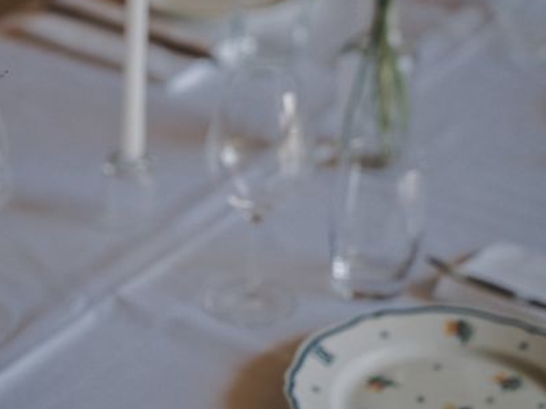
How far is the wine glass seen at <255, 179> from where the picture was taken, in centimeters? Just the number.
147.2
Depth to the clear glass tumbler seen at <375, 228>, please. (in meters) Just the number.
1.565
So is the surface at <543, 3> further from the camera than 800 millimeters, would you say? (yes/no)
yes
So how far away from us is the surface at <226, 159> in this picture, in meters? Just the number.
1.500
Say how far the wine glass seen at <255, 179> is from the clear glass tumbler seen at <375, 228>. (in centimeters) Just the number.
14.7
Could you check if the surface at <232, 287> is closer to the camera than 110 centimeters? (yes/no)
no
